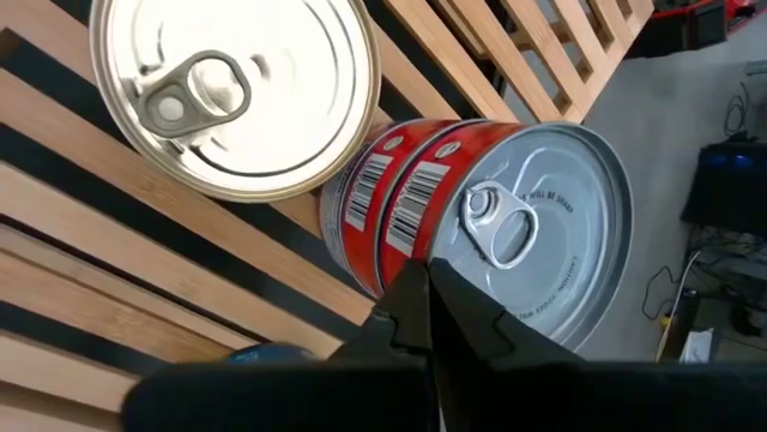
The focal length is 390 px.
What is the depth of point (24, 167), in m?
0.14
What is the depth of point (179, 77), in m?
0.12
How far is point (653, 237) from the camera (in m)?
2.02
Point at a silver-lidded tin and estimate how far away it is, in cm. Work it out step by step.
Pixel: (237, 79)
Endpoints: (106, 100), (376, 100)
Apparent size = 376 − 106 = 270 px
True size ≈ 8.2 cm
Depth = focal length × true size / apparent size = 390 × 8.2 / 270 = 11.8 cm
